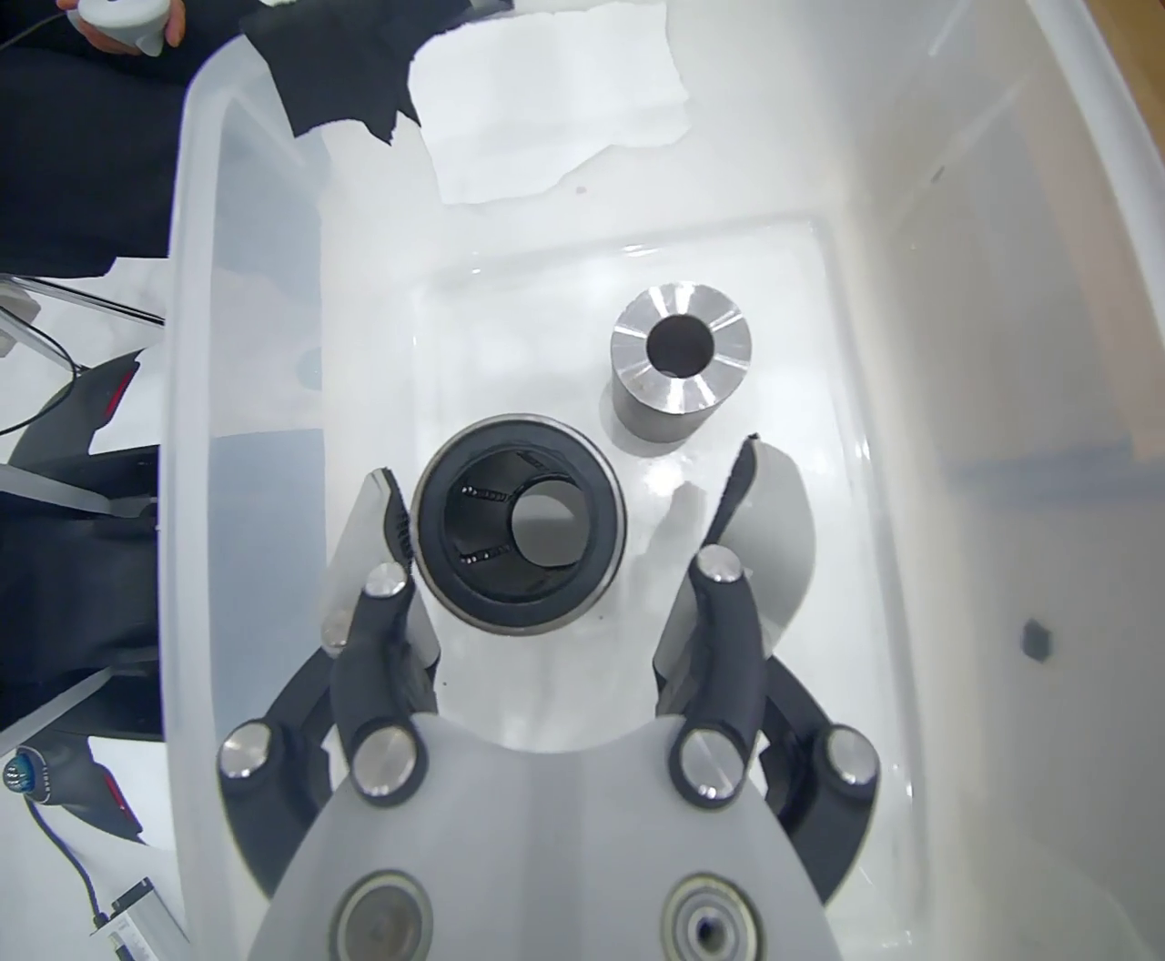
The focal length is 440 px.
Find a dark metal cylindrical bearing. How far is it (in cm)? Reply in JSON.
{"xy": [520, 515], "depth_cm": 16.5}
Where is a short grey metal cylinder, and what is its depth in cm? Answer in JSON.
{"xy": [681, 341], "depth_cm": 12.2}
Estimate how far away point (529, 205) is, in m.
0.152
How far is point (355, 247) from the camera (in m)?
0.162
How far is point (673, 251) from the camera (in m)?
0.174
